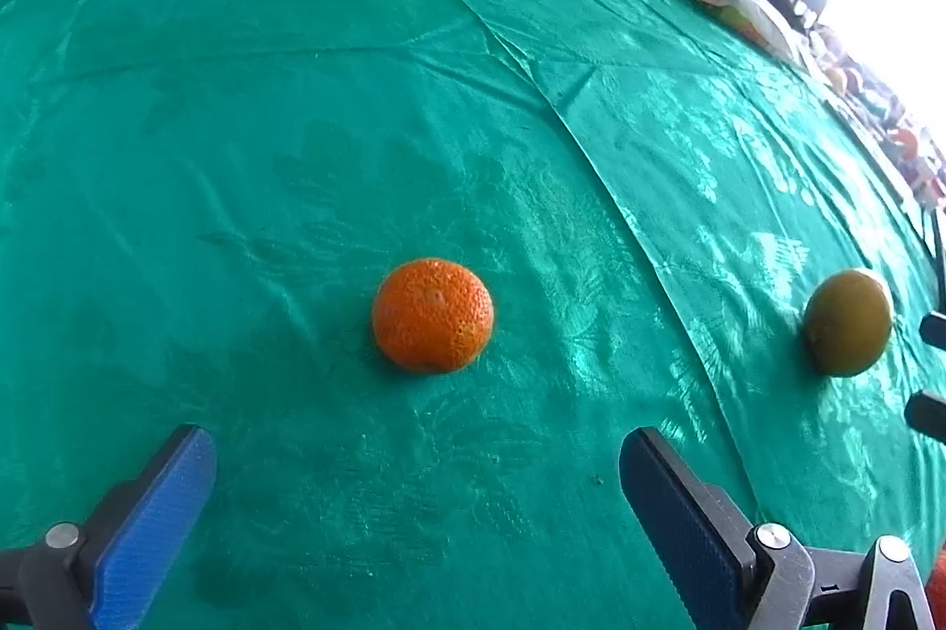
What's the camera's distance to the orange, in inches? Just the number.
4.9

Tell me the width of the orange in the real world. Measure in inches. Just the number.
1.3

